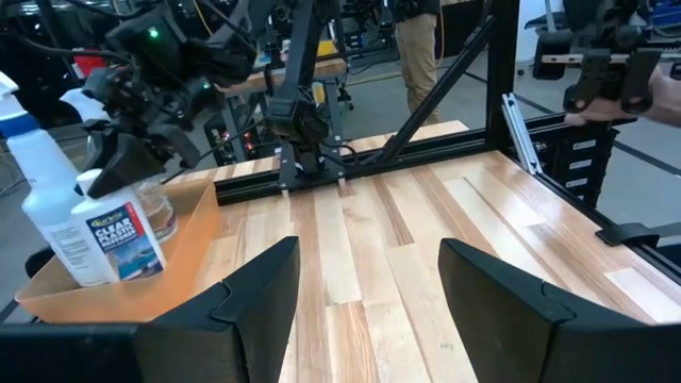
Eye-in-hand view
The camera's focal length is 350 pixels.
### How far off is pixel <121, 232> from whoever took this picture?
Maybe 417 mm.

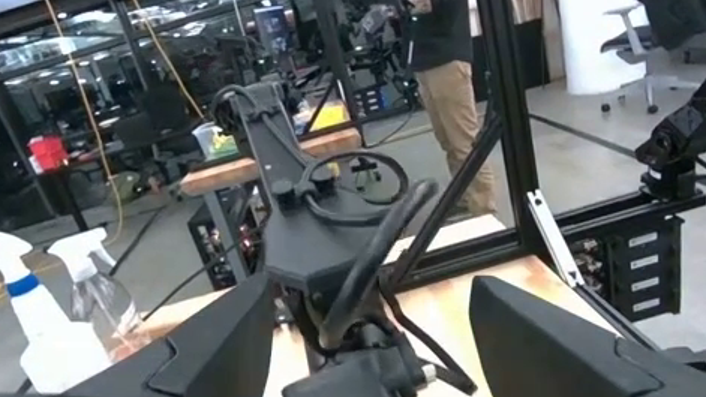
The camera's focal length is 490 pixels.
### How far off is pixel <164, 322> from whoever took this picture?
Maybe 792 mm.

